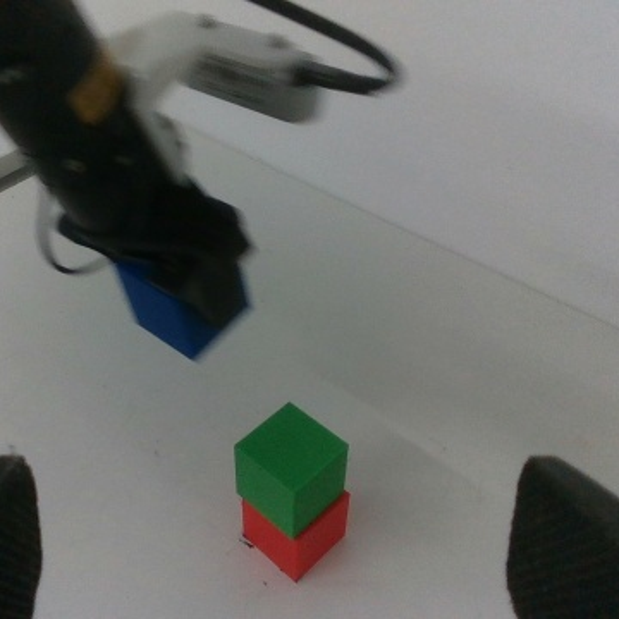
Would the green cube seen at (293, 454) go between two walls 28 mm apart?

no

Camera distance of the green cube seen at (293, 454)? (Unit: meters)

Its depth is about 0.46 m.

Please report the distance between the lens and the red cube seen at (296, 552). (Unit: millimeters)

Close to 484 mm.

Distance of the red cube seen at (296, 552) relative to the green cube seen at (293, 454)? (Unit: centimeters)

It comes to 7 cm.

